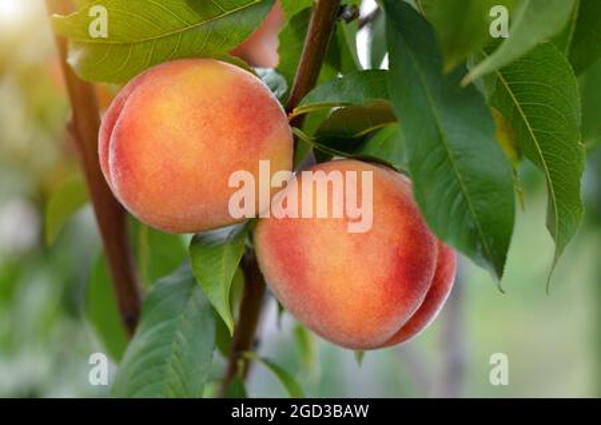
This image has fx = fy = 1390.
| required jaw opening for the peach seen at x=355, y=263 | 74 mm. |
| the small leaf seen at x=546, y=131 depth | 524 mm. |
